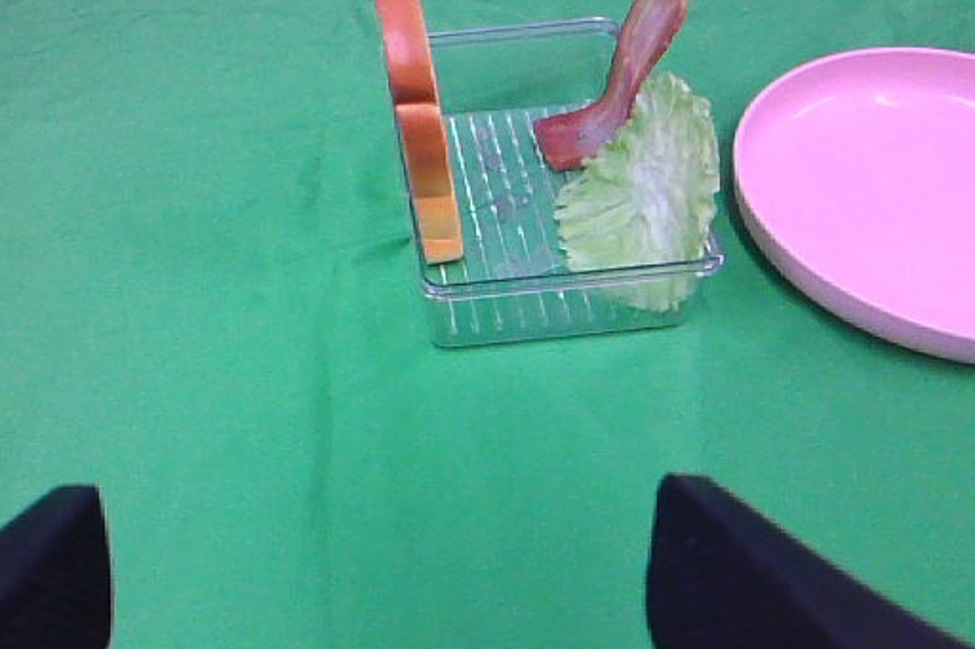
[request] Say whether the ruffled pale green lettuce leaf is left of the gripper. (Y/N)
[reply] N
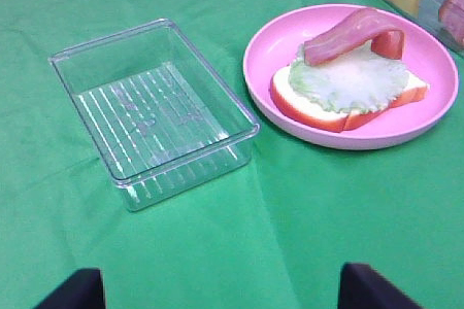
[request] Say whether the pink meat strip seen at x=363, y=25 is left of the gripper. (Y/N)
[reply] N
